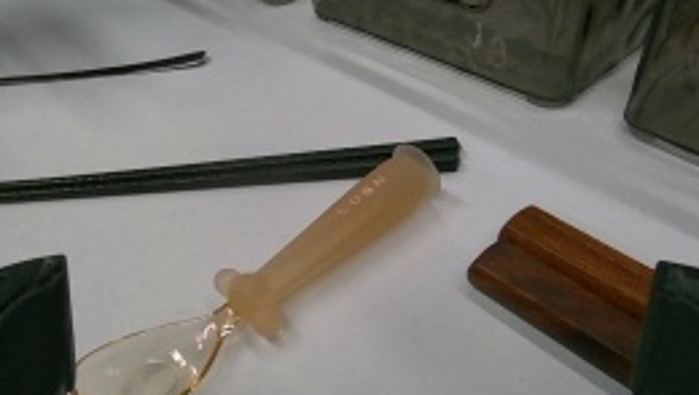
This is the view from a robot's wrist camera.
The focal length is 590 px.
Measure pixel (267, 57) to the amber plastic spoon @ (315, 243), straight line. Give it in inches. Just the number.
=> 5.4
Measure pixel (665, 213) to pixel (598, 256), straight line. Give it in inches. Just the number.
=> 1.5
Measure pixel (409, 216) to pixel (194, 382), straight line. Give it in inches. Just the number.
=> 3.5
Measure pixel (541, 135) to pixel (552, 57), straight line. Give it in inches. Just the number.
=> 1.1
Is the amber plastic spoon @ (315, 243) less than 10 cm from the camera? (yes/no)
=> No
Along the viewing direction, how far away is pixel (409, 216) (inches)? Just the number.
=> 7.8
